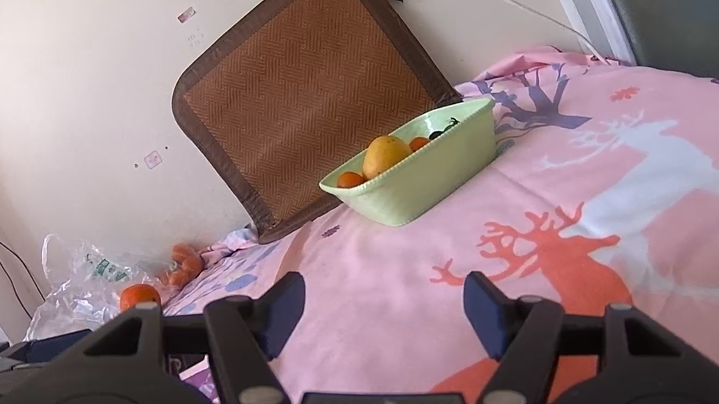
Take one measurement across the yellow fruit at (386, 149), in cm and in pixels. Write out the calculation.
Real span ≈ 4.9 cm
Opposite edges: (362, 166), (402, 140)
Apparent span = sqrt((402 - 362)^2 + (166 - 140)^2) = 48 px
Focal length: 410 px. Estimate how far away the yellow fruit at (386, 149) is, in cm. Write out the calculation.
Depth = focal length * real span / apparent span = 410 * 4.9 / 48 = 41.9 cm
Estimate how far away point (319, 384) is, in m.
0.230
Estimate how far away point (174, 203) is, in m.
0.689
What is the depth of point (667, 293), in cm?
15.2
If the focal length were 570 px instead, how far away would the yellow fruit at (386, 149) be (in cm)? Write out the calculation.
Depth = focal length * real span / apparent span = 570 * 4.9 / 48 = 58.2 cm
